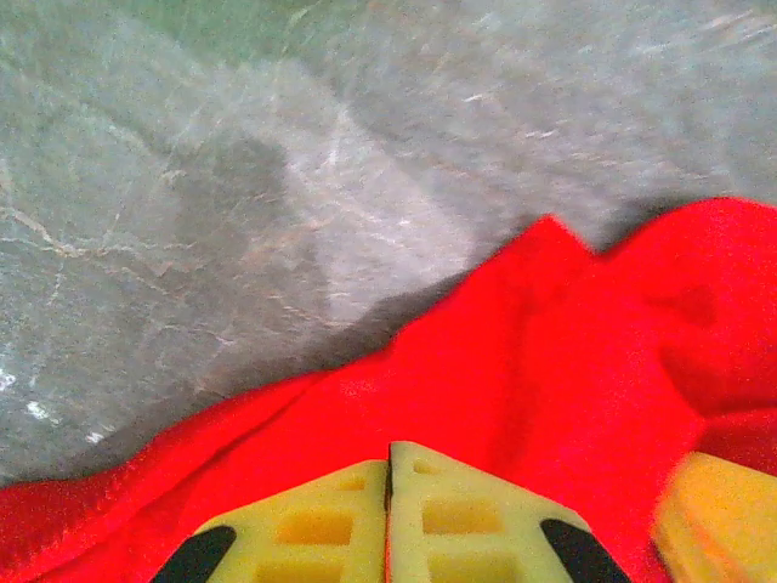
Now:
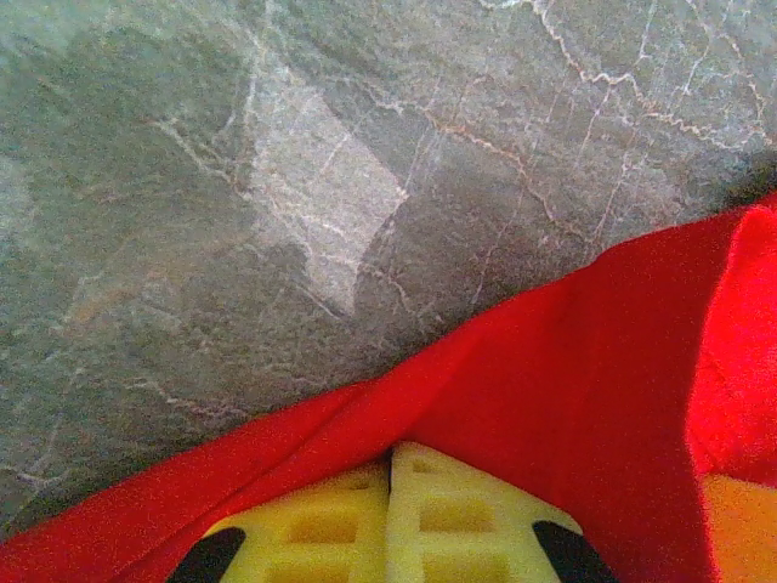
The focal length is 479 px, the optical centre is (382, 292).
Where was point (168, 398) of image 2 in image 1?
[285, 306]
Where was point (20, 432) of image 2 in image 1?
[218, 315]
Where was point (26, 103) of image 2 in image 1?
[237, 158]
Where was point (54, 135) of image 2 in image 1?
[247, 171]
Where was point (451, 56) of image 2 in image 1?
[439, 127]
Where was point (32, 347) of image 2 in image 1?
[227, 271]
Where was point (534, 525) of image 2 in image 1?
on the gripper
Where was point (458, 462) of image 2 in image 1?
moved
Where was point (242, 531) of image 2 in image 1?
on the gripper
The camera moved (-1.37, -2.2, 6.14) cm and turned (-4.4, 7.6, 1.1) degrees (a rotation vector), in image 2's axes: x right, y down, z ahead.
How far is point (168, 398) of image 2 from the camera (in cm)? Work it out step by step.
Same point in image 1: (285, 306)
Lens distortion: small
Corrected for the turn = (285, 306) rotated by (4.4, -7.6, -1.1) degrees = (216, 272)
Shift in y = 272 − 398 = -126 px
Pixels from centre = 272 − 292 = -20 px
Depth = (focal length × move down − pixels from centre × move ahead) / shift = (479 × (-2.2) − (-20) × 6.14) / (-126) = (-1053.8 − (-122.8)) / (-126) = -931 / (-126) = 7.4 cm
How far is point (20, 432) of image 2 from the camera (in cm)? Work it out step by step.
Same point in image 1: (218, 315)
Lens distortion: small
Corrected for the turn = (218, 315) rotated by (4.4, -7.6, -1.1) degrees = (144, 282)
Shift in y = 282 − 432 = -150 px
Pixels from centre = 282 − 292 = -10 px
Depth = (focal length × move down − pixels from centre × move ahead) / shift = (479 × (-2.2) − (-10) × 6.14) / (-150) = (-1053.8 − (-61.4)) / (-150) = -992.4 / (-150) = 6.6 cm
